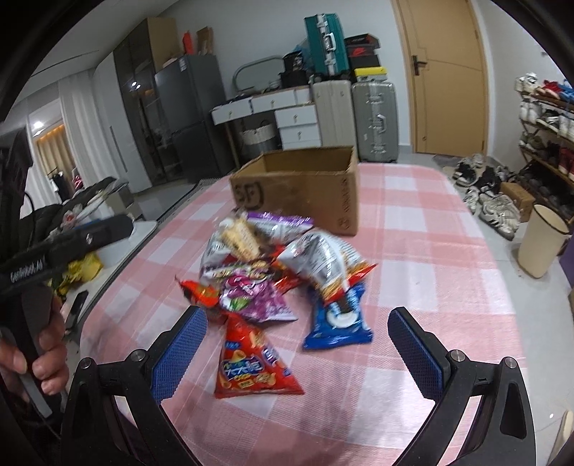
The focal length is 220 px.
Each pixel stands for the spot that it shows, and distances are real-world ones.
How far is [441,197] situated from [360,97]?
5.490 ft

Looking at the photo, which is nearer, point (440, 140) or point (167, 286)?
point (167, 286)

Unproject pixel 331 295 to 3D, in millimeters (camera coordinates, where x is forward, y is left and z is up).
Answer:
(238, -38, -53)

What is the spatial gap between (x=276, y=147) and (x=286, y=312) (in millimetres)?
2299

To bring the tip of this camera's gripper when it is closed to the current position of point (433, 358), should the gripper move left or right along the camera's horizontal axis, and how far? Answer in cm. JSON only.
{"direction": "right", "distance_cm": 5.0}

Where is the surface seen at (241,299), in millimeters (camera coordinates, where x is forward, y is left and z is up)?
(231, 61, -57)

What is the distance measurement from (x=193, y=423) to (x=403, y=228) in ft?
1.437

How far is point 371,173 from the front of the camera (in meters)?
0.576

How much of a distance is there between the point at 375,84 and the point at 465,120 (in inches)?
51.90

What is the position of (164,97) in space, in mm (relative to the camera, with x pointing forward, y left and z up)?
(1860, 1628, 1843)

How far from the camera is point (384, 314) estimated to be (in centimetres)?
24.8

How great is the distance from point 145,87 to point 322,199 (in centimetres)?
334.5

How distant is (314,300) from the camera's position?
0.862 ft

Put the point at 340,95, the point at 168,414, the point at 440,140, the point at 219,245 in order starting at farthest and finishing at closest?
the point at 440,140 → the point at 340,95 → the point at 219,245 → the point at 168,414

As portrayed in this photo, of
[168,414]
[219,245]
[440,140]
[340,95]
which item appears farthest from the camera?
[440,140]

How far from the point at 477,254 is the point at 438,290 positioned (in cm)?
12.2

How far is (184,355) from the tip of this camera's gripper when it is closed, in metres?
0.072

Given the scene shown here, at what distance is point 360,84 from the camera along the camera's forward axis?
149.1 cm

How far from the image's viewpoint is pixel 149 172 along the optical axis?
2838mm

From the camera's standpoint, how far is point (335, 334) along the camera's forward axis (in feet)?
0.712

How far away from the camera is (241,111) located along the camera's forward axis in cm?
189.8

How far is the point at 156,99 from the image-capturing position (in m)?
1.973

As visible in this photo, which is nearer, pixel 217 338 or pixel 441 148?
pixel 217 338

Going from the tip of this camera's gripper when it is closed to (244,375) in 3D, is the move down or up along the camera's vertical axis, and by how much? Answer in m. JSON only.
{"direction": "down", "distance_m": 0.084}

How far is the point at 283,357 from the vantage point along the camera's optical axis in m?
0.230

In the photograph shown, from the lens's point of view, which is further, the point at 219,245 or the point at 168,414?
the point at 219,245

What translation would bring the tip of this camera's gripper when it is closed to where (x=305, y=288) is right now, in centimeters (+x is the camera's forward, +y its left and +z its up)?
(17.4, -1.1, -2.1)
